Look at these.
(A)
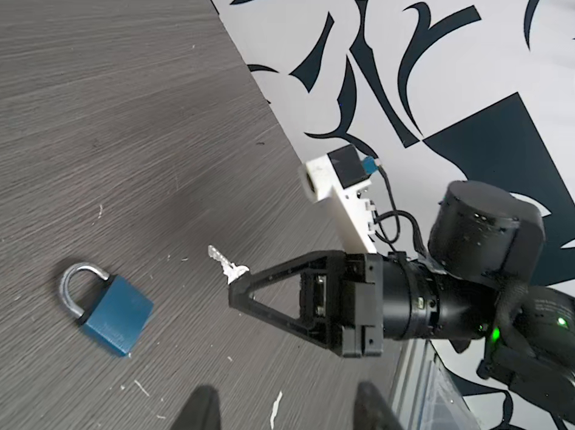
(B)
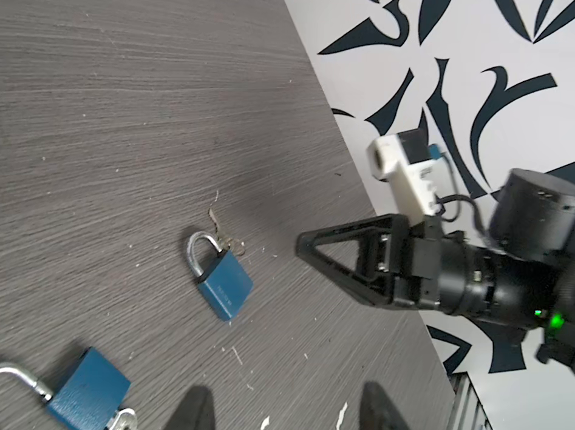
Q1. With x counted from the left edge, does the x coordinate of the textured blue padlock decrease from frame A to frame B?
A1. no

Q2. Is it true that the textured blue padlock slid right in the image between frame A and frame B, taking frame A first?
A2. yes

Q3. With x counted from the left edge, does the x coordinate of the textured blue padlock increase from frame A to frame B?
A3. yes

